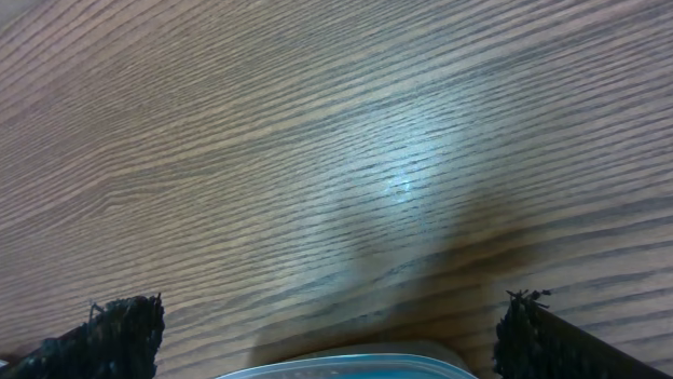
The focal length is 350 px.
(1) In this picture, how far from the camera is the spot at (412,177)?
Solution: ~18.9 centimeters
(2) Camera-to-spot at (653,316) range?
Solution: ~15.9 centimeters
(3) which one is more distant the spot at (251,32) or the spot at (634,189)
Solution: The spot at (251,32)
(4) Tell me the distance from the camera to the spot at (425,125).
Solution: ~18.7 centimeters
